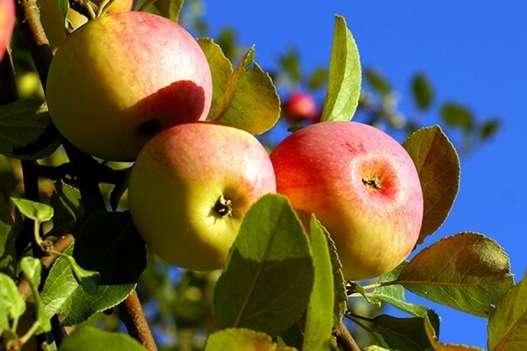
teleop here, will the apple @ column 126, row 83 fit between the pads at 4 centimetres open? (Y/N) N
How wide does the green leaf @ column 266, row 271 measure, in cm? 3.5 centimetres
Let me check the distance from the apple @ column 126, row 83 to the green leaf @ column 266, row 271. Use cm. 12.7 centimetres
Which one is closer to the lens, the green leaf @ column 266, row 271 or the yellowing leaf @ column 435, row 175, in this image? the green leaf
